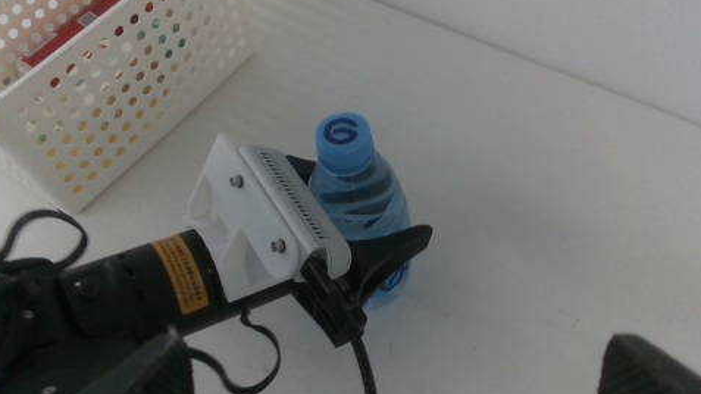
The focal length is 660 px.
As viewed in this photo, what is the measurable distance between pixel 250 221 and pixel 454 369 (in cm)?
19.7

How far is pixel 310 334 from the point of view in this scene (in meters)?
0.469

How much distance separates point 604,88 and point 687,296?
202 mm

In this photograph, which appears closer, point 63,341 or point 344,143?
point 63,341

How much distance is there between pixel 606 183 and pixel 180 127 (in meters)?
0.366

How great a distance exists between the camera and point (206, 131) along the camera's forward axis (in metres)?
0.593

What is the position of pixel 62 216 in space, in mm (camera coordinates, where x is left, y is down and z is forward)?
(237, 16, 547)

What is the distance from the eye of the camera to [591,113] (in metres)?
0.569

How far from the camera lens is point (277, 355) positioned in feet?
1.510

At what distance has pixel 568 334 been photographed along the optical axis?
455mm

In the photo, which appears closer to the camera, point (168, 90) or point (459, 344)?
point (459, 344)

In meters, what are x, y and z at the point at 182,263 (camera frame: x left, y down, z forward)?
(0.086, 0.034, 0.340)

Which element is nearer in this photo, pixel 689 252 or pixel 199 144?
pixel 689 252

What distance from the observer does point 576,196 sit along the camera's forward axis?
1.710ft

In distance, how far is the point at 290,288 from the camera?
0.345 metres

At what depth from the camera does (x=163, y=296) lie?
0.331 metres

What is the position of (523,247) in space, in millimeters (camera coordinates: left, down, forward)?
(-130, 38, 498)

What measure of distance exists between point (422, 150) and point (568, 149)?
11.9 cm

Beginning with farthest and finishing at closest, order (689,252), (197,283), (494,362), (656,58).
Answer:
(656,58) > (689,252) > (494,362) > (197,283)

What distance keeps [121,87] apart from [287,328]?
0.744ft

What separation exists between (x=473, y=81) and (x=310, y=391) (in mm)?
315

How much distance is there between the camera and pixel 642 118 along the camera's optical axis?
0.561 metres

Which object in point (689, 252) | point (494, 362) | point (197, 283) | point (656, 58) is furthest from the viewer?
point (656, 58)
